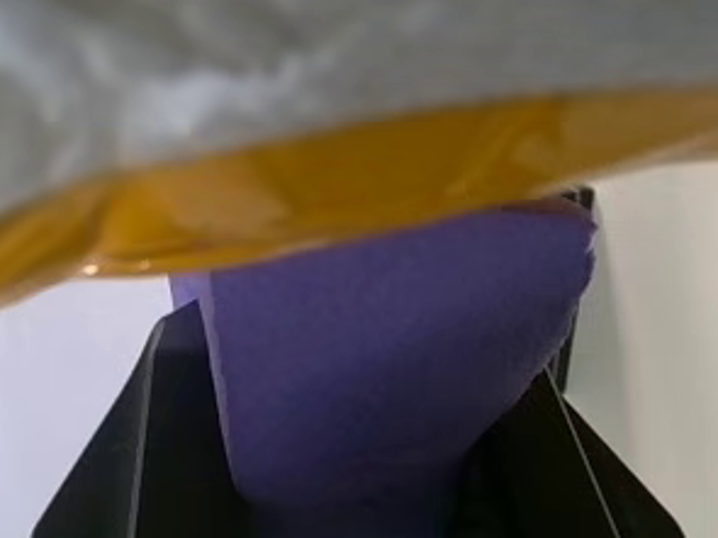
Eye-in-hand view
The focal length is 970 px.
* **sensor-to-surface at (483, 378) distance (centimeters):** 6.6
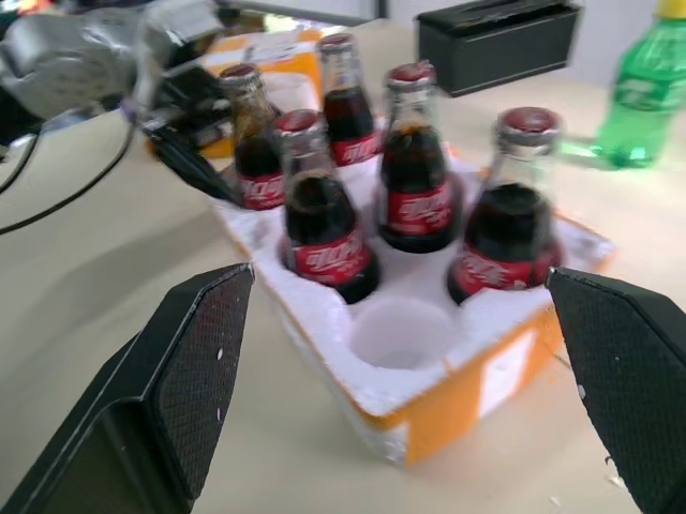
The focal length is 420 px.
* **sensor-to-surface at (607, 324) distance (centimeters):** 7.8
